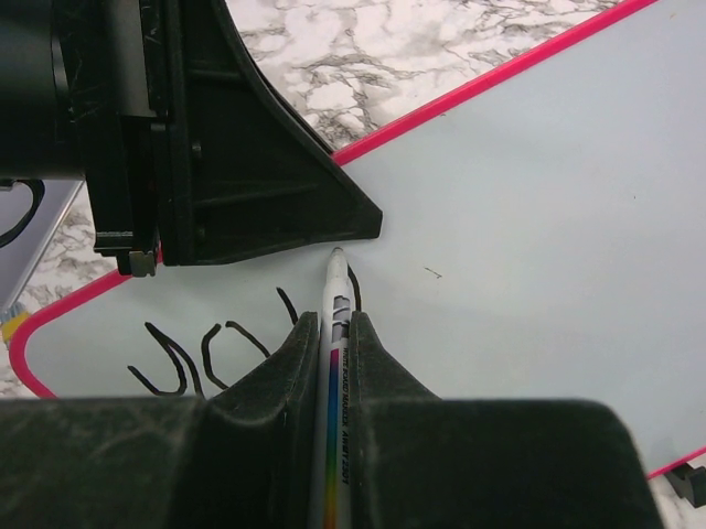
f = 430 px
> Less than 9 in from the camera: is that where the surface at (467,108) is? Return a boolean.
true
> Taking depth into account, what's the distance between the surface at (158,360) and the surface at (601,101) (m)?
Straight line: 0.224 m.
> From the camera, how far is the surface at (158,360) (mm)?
Roughly 194 mm.
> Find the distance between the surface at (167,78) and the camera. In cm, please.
Around 11.6 cm.
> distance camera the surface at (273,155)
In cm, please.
Maybe 14.9 cm.
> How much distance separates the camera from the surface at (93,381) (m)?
About 0.193 m.
